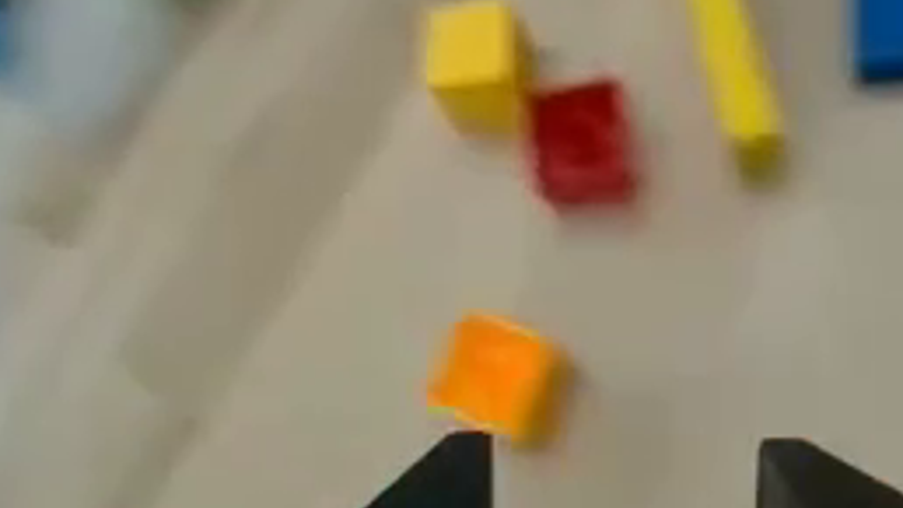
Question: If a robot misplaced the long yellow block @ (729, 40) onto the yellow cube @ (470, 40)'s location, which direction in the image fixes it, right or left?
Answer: Right.

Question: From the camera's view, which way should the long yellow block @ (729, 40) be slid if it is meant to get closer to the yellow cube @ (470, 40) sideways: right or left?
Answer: Left.

